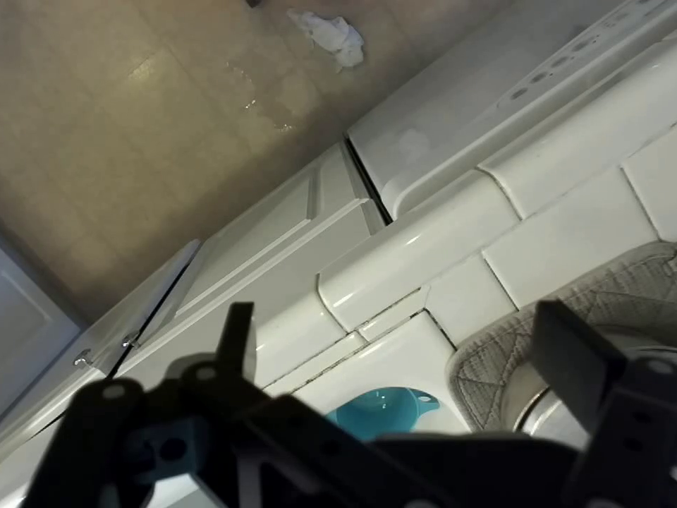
How much farther into the scene does the surface at x=245, y=279 lie than the lid at x=554, y=415? Measure in inches. No need to be exact. 9
Distance from camera: which is greater, the surface at x=422, y=474 or the teal cup at x=378, y=411? teal cup at x=378, y=411
Work out how far the surface at x=58, y=130 is from the camera's viewpoint. Measure in inches. No need to be exact. 48
Can you measure the surface at x=470, y=236 to the lid at x=554, y=415? Measure in inches. No need to be exact. 5
How far from the camera would you say the surface at x=470, y=236 is? Measure in inches. No need to be exact. 15
Could you estimate how far the surface at x=171, y=129 is from the camera? Measure in inches. No need to be exact. 49
